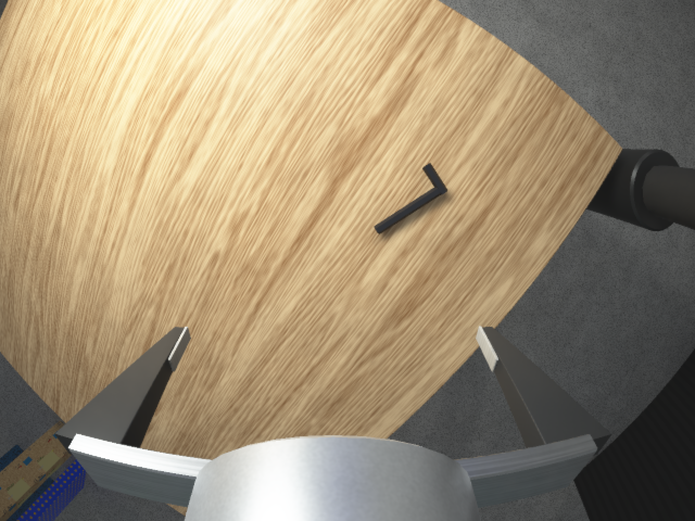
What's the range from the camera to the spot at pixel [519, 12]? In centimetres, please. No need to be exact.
75 cm
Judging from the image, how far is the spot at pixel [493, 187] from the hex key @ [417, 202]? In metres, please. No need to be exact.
0.08 m
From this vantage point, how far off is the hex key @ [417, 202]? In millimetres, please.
341 mm
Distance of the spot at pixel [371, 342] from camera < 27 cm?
no
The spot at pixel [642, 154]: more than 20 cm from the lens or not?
yes
